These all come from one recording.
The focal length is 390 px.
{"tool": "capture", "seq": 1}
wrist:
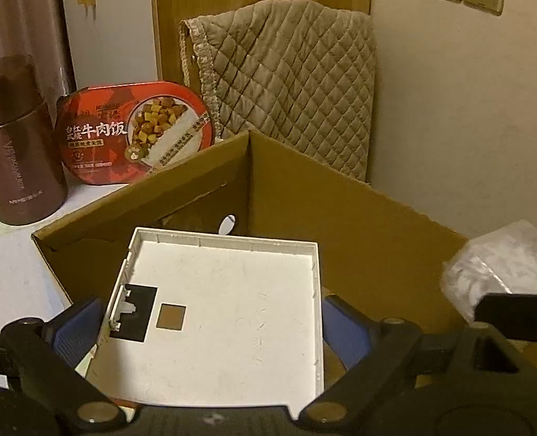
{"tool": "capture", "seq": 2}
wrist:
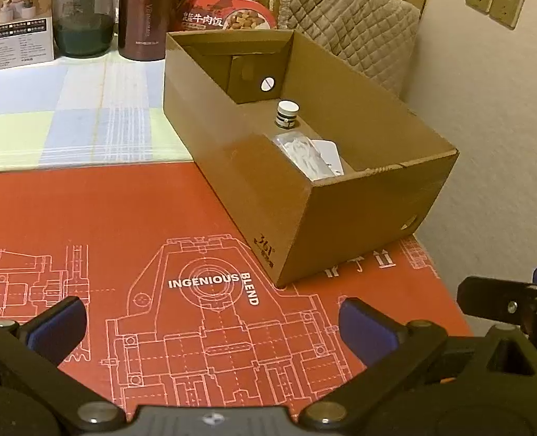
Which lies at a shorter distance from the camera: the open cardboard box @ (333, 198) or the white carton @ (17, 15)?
The open cardboard box is closer.
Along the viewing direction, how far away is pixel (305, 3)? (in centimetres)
77.1 cm, roughly.
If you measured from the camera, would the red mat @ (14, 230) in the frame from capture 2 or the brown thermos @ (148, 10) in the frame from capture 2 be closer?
The red mat is closer.
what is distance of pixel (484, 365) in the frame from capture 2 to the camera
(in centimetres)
Approximately 7.2 cm.
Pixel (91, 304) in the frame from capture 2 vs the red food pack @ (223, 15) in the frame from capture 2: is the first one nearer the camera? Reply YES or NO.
YES
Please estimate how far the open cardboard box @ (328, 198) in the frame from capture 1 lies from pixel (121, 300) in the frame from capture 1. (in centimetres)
I'd say 21.0 cm.
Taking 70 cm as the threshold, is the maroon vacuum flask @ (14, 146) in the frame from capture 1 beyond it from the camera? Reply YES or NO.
NO
